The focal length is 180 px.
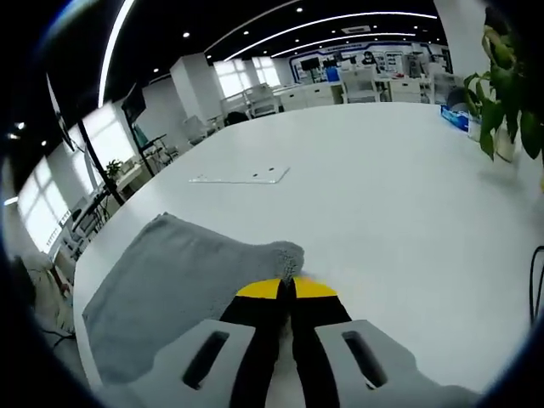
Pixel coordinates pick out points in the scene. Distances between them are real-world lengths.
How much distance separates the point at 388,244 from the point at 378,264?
25 millimetres

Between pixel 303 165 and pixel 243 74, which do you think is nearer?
pixel 303 165

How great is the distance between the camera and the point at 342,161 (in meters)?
0.29

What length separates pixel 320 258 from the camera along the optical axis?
0.546ft

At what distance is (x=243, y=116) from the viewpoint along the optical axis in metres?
2.40

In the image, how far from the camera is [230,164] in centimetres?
44.6

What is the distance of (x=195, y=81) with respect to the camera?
3396mm

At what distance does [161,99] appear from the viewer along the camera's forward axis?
3573 millimetres

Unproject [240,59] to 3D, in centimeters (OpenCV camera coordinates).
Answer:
(-143.7, -494.1, 490.1)

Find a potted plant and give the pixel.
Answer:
(504, 94)

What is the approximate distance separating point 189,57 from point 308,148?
16.320 feet

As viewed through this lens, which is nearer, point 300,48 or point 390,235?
point 390,235

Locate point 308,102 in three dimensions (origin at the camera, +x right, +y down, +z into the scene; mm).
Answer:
(390, -1374, 2293)

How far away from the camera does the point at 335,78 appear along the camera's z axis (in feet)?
8.36

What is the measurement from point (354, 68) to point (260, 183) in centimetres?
295.0

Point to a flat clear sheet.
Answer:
(240, 178)

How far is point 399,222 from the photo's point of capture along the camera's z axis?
165mm

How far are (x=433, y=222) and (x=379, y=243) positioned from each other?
0.241 ft

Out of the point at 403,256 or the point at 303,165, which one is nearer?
the point at 403,256
